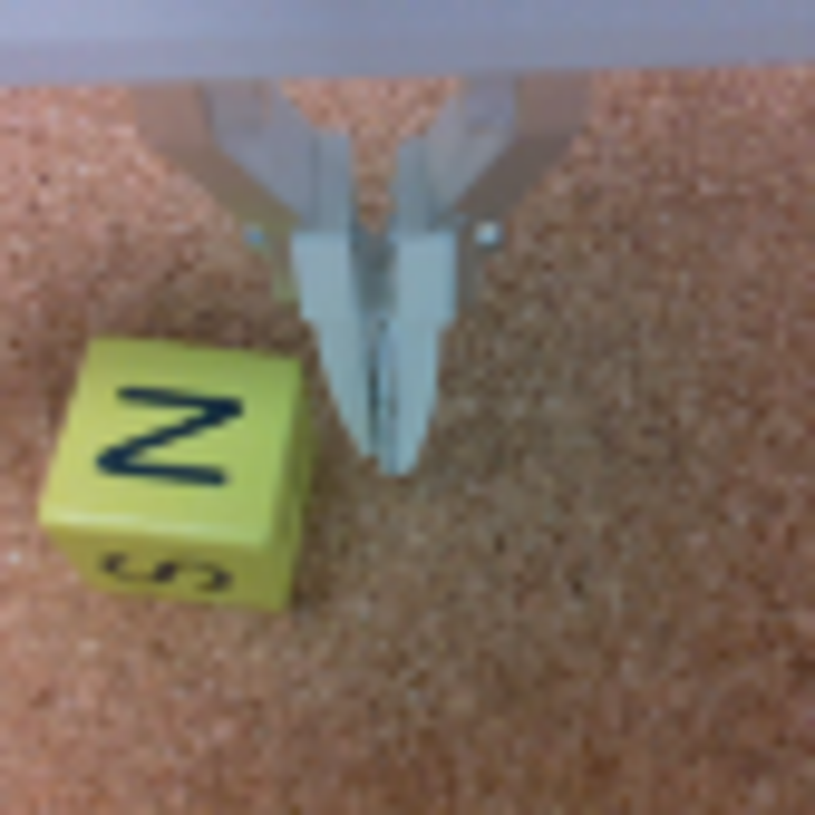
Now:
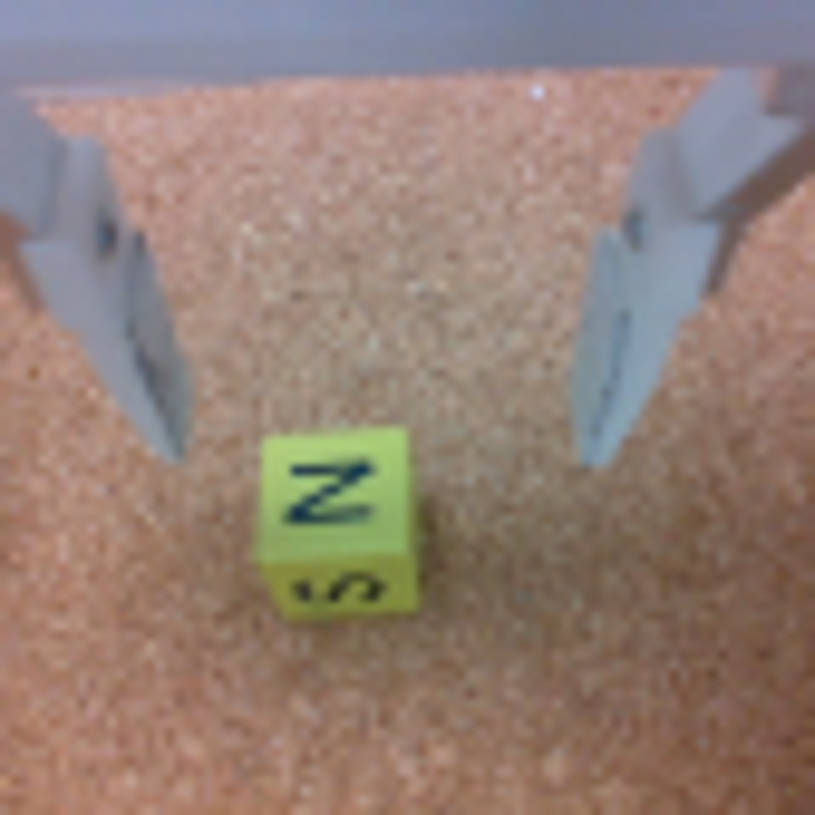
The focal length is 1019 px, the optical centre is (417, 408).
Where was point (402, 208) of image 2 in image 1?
out of view
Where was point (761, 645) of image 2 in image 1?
[40, 679]
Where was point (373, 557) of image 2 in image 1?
moved
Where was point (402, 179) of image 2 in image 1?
out of view
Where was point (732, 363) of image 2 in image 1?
[75, 278]
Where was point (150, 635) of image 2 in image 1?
out of view
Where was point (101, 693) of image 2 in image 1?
out of view
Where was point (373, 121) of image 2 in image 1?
out of view
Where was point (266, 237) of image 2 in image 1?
out of view
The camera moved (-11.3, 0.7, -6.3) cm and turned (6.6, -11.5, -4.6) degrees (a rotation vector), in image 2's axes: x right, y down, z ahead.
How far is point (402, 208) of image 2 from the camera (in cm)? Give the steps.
In image 1: out of view, so can't triangulate
Depth by eye ≈ 33.0 cm
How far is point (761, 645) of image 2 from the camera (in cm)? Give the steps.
In image 1: (40, 679)
Lens distortion: small
Without the rotation = (40, 679) rotated by (-6.6, 11.5, 4.6) degrees = (226, 768)
Parallax in x = 226 - 761 = -535 px
Pixels from centre = 226 - 417 = -191 px
Depth = (focal length × move right - pixels from centre × move ahead) / parallax = (1019 × (-11.3) - (-191) × (-6.3)) / (-535) = (-11514.7 - 1203.3) / (-535) = -12718 / (-535) = 23.8 cm
